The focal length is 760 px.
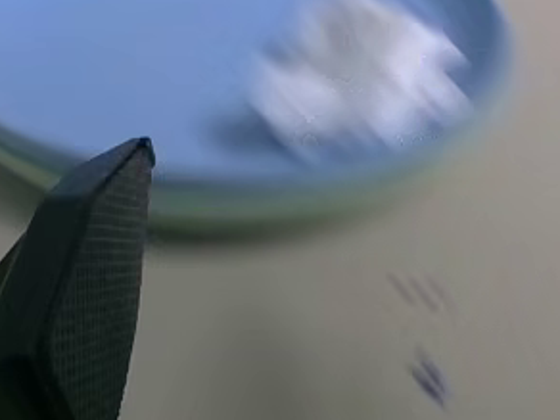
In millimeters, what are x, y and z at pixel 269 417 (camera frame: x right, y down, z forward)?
(-2, 48, 185)

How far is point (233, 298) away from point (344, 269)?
3.4 centimetres

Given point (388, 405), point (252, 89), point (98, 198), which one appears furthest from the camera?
point (252, 89)

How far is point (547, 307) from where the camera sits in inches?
8.67

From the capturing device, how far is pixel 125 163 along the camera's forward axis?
114 millimetres

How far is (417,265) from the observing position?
0.727 ft

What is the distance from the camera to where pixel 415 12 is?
0.291 meters

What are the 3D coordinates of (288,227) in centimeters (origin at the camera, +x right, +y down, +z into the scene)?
(0.3, 0.5, 22.7)

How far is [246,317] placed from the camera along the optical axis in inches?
8.07

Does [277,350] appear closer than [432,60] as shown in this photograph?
Yes

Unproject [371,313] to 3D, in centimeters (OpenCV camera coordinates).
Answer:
(2.5, 2.8, 21.1)

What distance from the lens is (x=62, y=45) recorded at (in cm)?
25.5

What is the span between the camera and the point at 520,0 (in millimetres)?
324

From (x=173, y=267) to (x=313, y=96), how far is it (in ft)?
0.224

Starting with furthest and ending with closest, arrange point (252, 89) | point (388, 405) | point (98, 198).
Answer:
1. point (252, 89)
2. point (388, 405)
3. point (98, 198)

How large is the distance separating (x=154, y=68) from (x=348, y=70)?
0.067m

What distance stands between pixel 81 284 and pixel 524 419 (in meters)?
0.137

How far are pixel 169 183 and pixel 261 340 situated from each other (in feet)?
0.156

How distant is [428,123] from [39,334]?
0.554 feet

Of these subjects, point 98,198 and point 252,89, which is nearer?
point 98,198

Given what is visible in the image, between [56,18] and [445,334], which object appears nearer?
[445,334]

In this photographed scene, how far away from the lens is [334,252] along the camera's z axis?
0.728 feet

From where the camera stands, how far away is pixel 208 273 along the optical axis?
21.4 cm
